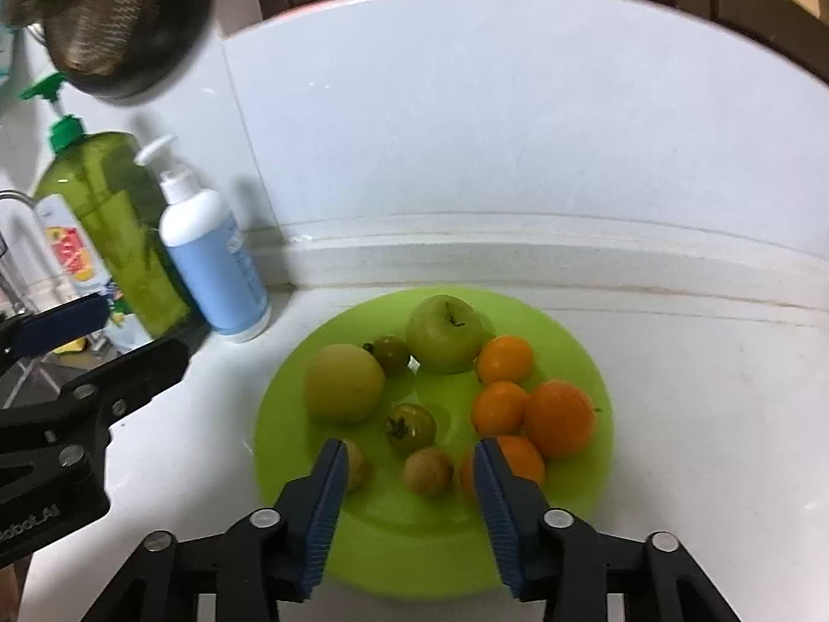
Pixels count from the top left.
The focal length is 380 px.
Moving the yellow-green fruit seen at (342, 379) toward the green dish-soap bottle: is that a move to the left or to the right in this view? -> left
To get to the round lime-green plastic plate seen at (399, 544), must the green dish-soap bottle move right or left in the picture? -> right
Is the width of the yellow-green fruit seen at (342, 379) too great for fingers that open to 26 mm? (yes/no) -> Yes.
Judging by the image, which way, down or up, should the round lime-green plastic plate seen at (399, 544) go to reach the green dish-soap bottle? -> up
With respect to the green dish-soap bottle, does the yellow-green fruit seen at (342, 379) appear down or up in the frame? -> down
